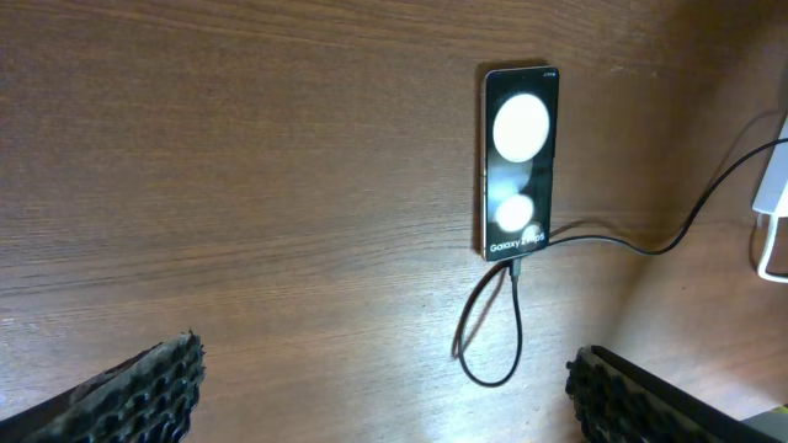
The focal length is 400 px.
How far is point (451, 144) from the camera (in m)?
0.323
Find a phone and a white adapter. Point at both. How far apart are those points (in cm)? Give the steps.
Phone: at (518, 118), depth ≈ 32.7 cm
White adapter: at (770, 203), depth ≈ 48.4 cm
Offset across the image ≈ 36.3 cm
Depth offset = 48.4 - 32.7 = 15.7 cm
Total distance = √(offset across the image² + depth offset²) = √(36.3² + 15.7²) = 39.5 cm
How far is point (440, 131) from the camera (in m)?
0.316
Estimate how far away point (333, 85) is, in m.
0.276
